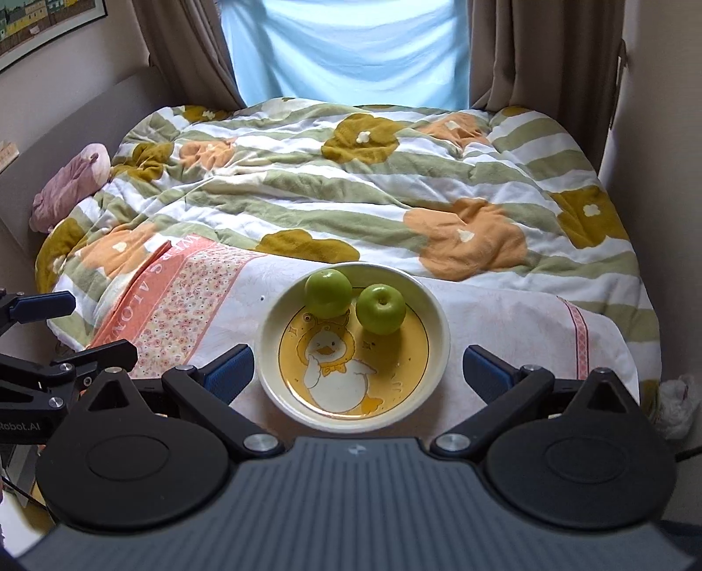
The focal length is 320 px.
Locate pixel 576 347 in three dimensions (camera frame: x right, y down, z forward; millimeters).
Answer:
(257, 90, 310)

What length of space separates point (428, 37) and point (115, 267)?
1453 millimetres

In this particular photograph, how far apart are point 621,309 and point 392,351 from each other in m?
0.492

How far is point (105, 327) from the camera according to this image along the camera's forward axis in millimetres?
364

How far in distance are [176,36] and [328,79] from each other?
2.697ft

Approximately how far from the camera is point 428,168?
80.6cm

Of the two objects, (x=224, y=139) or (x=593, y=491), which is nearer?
(x=593, y=491)

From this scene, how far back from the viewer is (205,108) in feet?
4.489

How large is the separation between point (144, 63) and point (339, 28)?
105.7 cm

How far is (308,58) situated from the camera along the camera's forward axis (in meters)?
1.316

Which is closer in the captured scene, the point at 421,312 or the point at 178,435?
the point at 178,435

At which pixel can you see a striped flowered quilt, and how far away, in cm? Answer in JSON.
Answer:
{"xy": [351, 185], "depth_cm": 84.8}

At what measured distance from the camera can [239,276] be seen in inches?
17.49

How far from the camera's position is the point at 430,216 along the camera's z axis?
2.414 ft

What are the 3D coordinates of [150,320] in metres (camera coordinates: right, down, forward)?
(-0.298, 0.073, 0.407)

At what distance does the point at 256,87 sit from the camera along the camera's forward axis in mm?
1481

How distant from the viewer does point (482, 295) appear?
0.385 meters

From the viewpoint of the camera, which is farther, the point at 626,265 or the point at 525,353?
the point at 626,265

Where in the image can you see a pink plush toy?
(73, 187)
